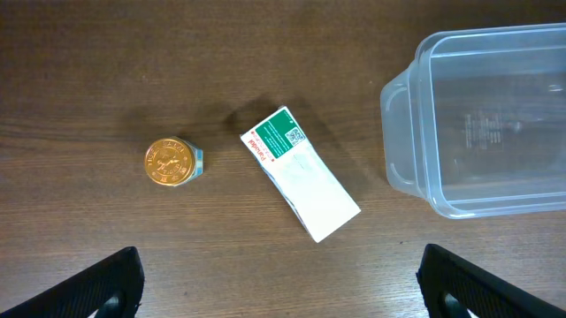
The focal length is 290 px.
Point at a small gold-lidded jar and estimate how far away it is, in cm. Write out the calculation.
Pixel: (173, 157)
Opposite edges: (173, 137), (173, 185)
Span in pixels = 185 - 137 = 48 px
True span ~ 4.0 cm
Depth = focal length * true span / span in pixels = 290 * 4.0 / 48 = 24.2 cm
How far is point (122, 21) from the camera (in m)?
0.283
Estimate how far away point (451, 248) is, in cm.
30.5
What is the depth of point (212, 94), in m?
0.289
